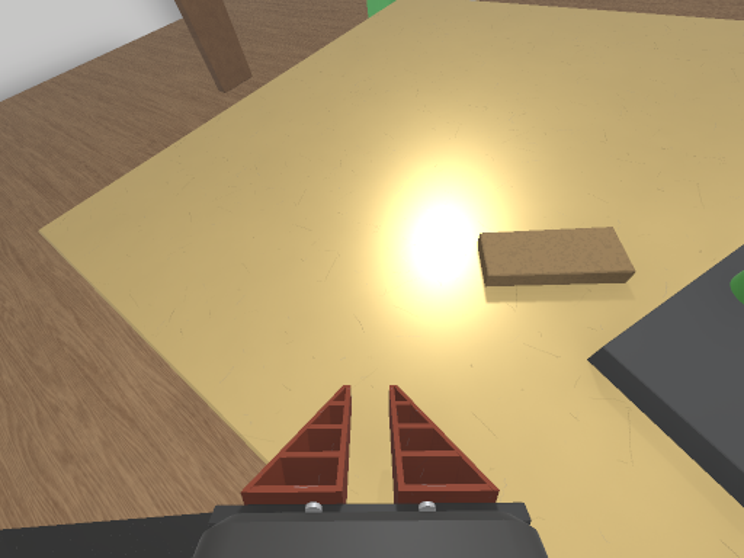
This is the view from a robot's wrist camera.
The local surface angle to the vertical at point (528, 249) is 90 degrees.
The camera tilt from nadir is 35 degrees.
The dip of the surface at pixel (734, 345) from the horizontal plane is 0 degrees.
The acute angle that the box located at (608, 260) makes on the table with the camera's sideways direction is 3 degrees.
